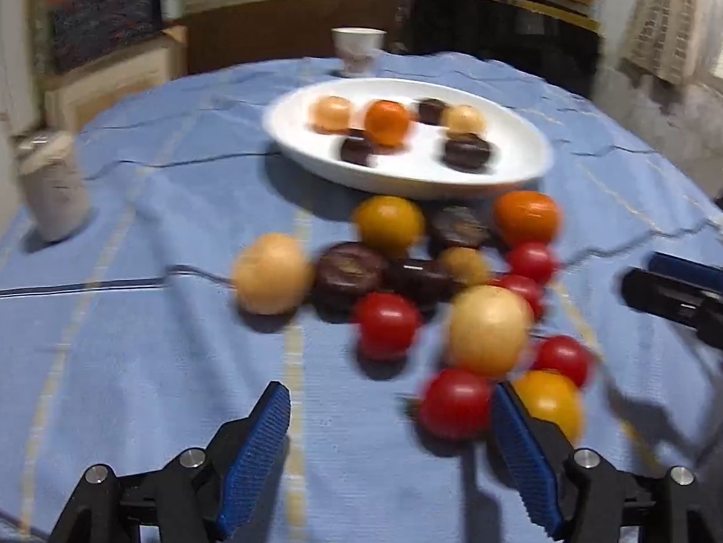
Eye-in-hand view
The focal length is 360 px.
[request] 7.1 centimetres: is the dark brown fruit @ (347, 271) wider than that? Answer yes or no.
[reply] no
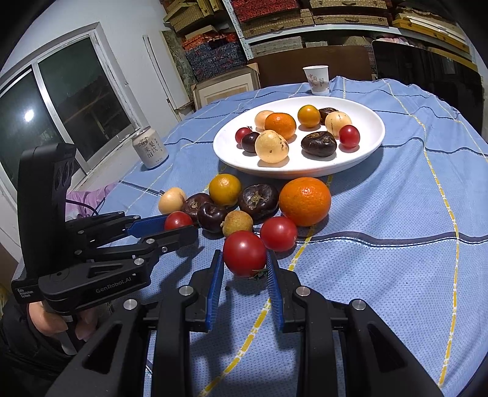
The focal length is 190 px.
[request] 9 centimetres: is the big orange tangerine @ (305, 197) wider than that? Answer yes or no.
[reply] no
